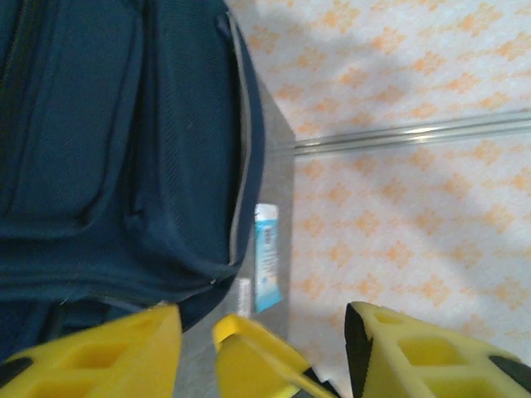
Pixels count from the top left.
Prompt: Which half of the frame is the better place to drop a tool that must not touch the part of the bag at pixel x=131, y=137, right or left?
Response: right

Prompt: If the bag at pixel x=131, y=137 swapped spots with whatever lies at the centre of the frame, would the centre item head right or left?
Response: left

